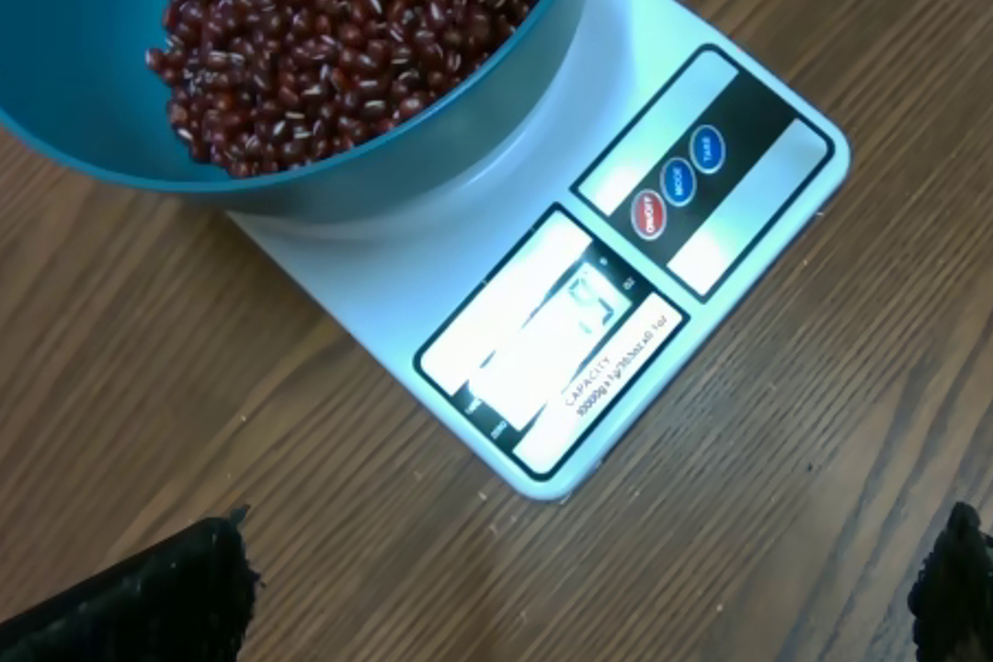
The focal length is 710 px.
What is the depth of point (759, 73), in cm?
23.2
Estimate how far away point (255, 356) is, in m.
0.24
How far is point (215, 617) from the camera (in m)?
0.09
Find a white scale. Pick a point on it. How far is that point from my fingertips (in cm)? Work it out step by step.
Where the fingertips would meet: pixel (592, 561), depth ~ 9.5 cm
White scale: pixel (535, 292), depth ~ 22.1 cm
Ahead = object depth - fingertip depth = 22.1 - 9.5 = 12.6 cm
Right of the fingertips ~ -1.9 cm
Down from the fingertips ~ -3.9 cm
Straight-line distance = sqrt(ahead**2 + right**2 + down**2) = sqrt(12.6**2 + (-1.9)**2 + (-3.9)**2) = 13.3 cm
